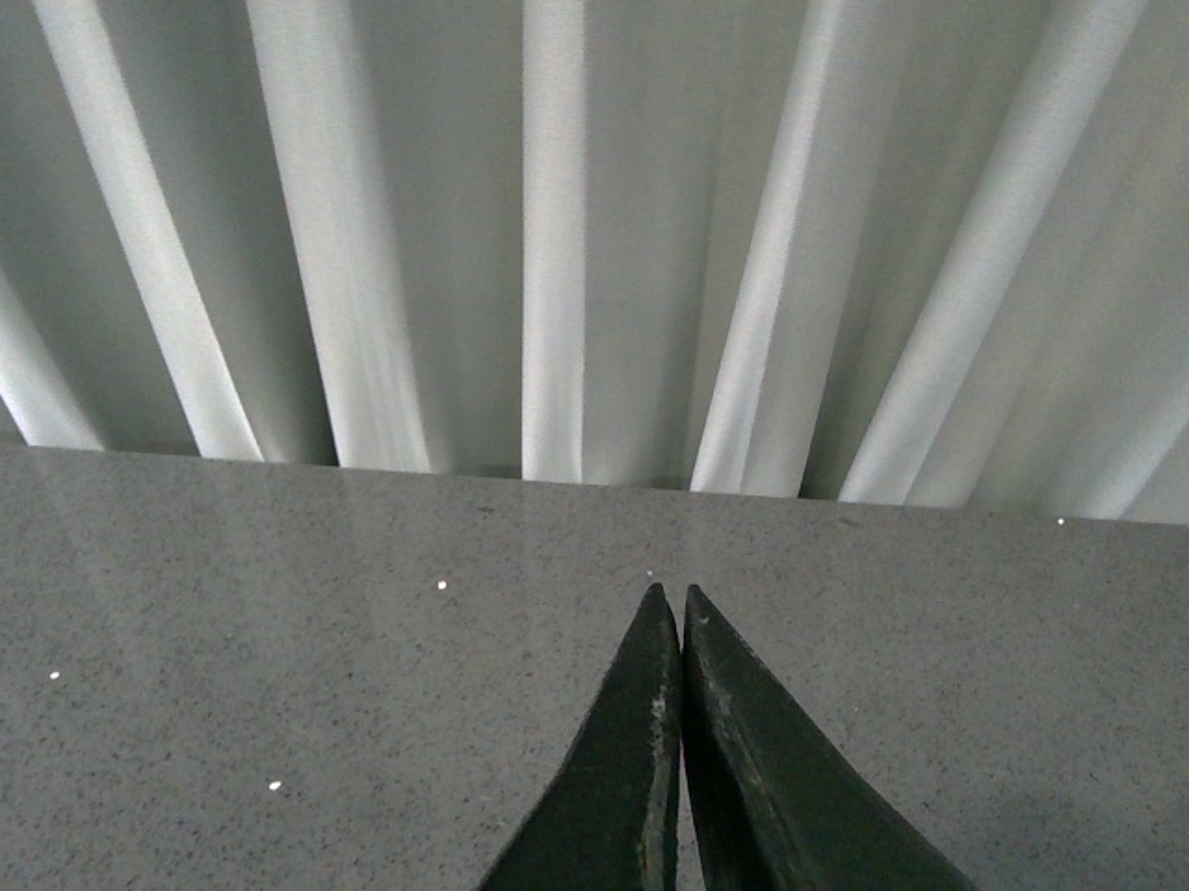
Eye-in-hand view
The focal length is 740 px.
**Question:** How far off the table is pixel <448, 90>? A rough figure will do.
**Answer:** Around 289 millimetres.

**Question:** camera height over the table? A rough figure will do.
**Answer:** Around 353 millimetres.

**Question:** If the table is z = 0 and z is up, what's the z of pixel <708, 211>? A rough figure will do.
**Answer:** Around 220 millimetres.

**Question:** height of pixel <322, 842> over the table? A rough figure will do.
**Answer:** Around 0 millimetres.

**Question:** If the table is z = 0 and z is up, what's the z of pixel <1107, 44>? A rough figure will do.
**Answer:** Around 330 millimetres.

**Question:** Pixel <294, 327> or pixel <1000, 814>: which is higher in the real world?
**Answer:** Pixel <294, 327>.

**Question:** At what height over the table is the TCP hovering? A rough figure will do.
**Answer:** Around 279 millimetres.

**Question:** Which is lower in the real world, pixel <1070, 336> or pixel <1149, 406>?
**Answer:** Pixel <1149, 406>.

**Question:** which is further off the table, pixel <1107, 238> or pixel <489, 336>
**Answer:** Pixel <1107, 238>.

